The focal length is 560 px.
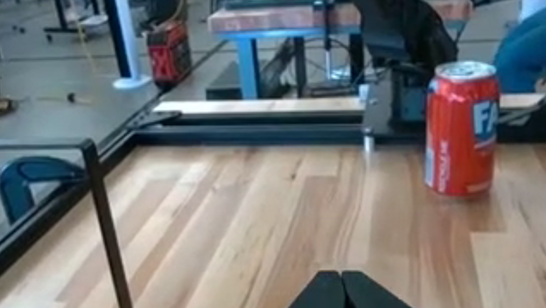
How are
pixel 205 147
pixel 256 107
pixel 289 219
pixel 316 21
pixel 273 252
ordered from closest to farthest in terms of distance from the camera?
pixel 273 252 < pixel 289 219 < pixel 205 147 < pixel 256 107 < pixel 316 21

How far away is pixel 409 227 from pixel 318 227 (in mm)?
84

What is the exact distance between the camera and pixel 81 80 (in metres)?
4.24

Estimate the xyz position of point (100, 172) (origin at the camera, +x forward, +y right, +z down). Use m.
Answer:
(0.272, -0.083, 0.010)

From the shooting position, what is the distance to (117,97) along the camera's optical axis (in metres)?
3.76

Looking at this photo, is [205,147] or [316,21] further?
[316,21]

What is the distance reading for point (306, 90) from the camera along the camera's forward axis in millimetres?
2504

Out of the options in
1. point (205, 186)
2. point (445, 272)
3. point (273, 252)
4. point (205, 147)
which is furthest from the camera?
point (205, 147)

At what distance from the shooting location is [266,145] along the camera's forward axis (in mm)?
719

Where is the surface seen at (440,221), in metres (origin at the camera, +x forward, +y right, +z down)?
(0.507, 0.155, 0.062)

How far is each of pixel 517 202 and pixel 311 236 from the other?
0.20 metres

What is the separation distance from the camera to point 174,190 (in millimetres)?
626

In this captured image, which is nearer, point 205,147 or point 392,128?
point 392,128

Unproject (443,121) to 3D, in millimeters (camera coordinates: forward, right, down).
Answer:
(516, 159, -30)

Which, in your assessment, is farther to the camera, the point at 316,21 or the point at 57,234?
the point at 316,21

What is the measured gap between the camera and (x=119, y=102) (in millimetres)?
3682

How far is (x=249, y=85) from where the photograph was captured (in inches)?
70.84

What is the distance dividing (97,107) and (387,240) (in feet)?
11.07

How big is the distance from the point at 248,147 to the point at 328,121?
0.372ft

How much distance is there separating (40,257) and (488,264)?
1.312 ft

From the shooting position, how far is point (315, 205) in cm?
55.9

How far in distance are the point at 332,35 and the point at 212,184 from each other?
1157 millimetres

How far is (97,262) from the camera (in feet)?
1.65
